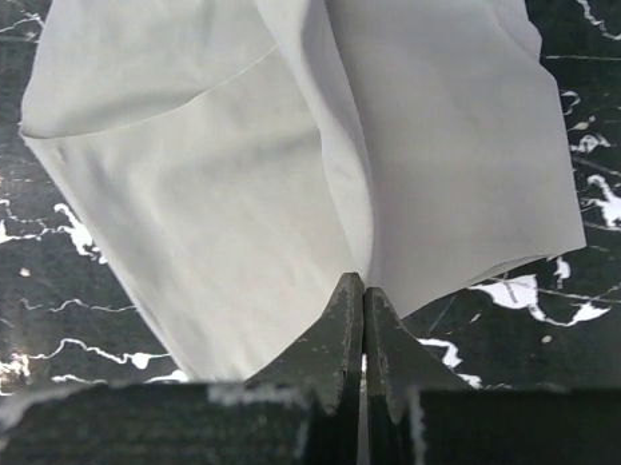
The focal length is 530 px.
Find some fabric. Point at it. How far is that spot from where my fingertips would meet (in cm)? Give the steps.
Where the fingertips would meet: at (363, 298), depth ≈ 14.9 cm
Fabric: at (265, 123), depth ≈ 19.8 cm
Forward = object depth - fingertip depth = 19.8 - 14.9 = 4.9 cm
Right of the fingertips ≈ -3.8 cm
Down from the fingertips ≈ -6.0 cm
Distance = sqrt(forward^2 + right^2 + down^2) = sqrt(4.9^2 + (-3.8)^2 + (-6.0)^2) = 8.6 cm
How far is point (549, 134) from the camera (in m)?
0.190
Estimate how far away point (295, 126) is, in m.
0.197
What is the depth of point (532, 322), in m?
0.206
